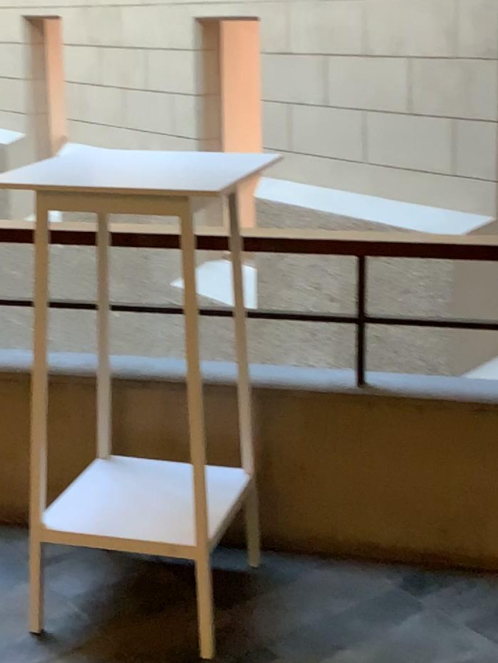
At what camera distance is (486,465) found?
3.25 meters

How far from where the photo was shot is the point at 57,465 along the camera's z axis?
3.38 m

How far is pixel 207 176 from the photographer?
109 inches

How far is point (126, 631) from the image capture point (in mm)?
2966

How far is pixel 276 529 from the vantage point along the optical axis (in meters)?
3.42

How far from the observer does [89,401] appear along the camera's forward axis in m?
3.43

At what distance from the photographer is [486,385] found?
3257 mm

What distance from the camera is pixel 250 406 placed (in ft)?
11.0

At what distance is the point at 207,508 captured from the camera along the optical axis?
114 inches
